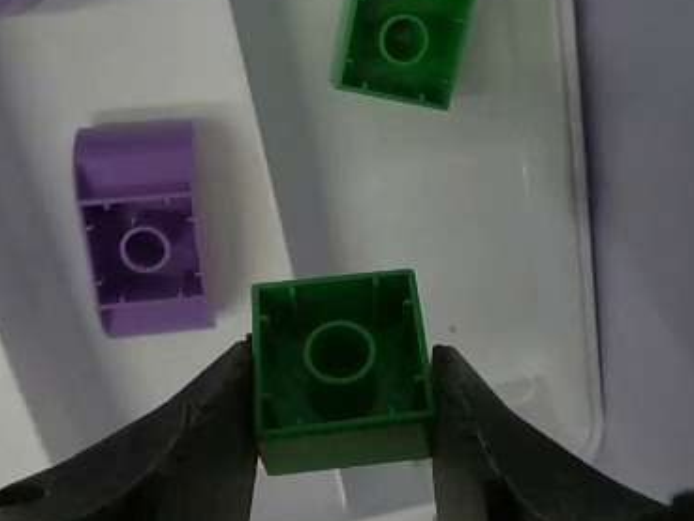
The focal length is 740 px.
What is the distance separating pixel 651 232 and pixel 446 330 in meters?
0.093

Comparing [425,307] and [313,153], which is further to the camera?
[425,307]

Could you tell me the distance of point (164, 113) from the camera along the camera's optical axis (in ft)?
0.714

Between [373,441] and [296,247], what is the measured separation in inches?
4.36

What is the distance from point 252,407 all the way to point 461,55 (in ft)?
0.443

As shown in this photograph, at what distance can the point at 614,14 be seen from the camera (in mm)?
171

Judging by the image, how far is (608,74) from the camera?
18.0 centimetres

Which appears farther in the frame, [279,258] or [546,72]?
[279,258]

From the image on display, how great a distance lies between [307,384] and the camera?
5.42 inches

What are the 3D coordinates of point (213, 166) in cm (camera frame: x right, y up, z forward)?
(-4.0, 2.8, 22.4)

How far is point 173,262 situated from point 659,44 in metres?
0.137

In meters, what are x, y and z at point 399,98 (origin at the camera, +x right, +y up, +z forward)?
(0.014, 0.044, 0.201)

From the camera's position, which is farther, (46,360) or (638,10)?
(46,360)

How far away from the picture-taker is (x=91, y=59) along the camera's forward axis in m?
0.210

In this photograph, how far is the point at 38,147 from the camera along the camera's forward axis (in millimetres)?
217

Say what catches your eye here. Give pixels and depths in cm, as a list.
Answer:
- lavender lego (145, 252): 21.0 cm
- white container (580, 196): 20.2 cm
- dark green lego (343, 363): 14.4 cm

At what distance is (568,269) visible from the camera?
216mm

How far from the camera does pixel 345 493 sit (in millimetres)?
234
